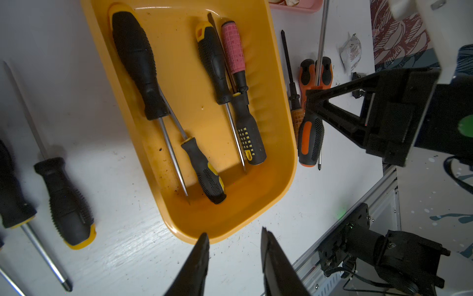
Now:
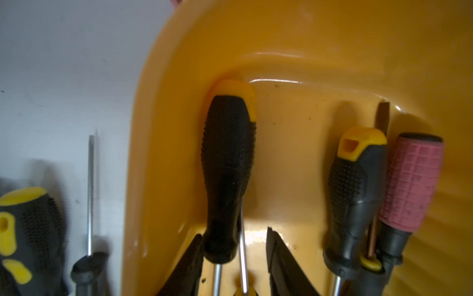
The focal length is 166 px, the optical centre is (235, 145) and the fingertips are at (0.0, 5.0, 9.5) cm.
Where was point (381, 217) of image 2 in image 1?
[231, 70]
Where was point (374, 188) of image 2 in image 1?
[215, 48]
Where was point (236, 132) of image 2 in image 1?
[130, 29]
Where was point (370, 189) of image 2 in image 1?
[214, 49]
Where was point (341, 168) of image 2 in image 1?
[201, 45]
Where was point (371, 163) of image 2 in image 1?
[209, 36]
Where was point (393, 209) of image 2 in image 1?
[232, 62]
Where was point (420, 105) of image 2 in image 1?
[222, 9]
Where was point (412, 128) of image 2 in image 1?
[226, 23]
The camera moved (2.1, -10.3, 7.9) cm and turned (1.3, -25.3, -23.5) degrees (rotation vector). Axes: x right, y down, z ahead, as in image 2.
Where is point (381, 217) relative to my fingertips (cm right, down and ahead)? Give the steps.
Match in image 1: (231, 70)
Lens distortion: small, but non-square pixels can throw off triangulation
Depth by eye ≈ 10.6 cm
Right of the camera ≈ 9.4 cm
Down from the camera ≈ 4.4 cm
From the fingertips = (right, down, depth) − fingertips = (9.4, 4.4, 10.6) − (0.0, 5.0, 9.5) = (9.4, -0.6, 1.1) cm
Would closing now pinch that exact spot? no
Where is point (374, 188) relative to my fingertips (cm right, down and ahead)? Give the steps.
Match in image 1: (215, 48)
Lens distortion: small, but non-square pixels can throw off triangulation
Depth by eye ≈ 9.1 cm
Right of the camera ≈ 7.6 cm
Down from the camera ≈ 2.2 cm
From the fingertips = (right, down, depth) − fingertips = (7.6, 2.2, 9.1) − (0.0, 5.0, 9.5) = (7.6, -2.8, -0.4) cm
Would closing now pinch that exact spot? no
